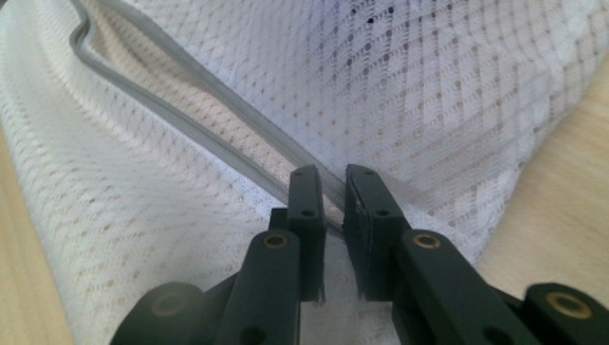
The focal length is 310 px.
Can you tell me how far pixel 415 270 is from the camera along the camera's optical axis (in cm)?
6.3

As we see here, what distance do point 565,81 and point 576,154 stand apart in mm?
25

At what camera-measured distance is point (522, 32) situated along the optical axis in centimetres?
10.5

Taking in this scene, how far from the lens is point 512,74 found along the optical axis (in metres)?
0.103

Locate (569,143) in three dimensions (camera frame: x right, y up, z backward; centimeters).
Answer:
(9.2, 1.0, -10.7)

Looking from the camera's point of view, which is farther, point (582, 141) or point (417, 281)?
point (582, 141)

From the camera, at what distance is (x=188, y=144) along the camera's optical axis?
0.165 metres

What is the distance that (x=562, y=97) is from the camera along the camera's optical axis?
9.7 cm

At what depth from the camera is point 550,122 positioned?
96 millimetres

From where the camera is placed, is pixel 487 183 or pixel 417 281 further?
pixel 487 183

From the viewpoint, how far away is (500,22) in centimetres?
10.5

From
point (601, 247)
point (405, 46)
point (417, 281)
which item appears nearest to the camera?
point (417, 281)

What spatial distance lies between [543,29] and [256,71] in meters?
0.119

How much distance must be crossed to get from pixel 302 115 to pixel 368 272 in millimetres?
81

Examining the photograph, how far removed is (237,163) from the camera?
15.1cm

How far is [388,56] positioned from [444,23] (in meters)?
0.022

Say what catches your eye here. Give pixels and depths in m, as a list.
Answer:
- grey zipper tape (231, 97): 0.165 m

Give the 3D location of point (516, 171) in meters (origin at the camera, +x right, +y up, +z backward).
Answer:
(0.067, 0.000, -0.097)
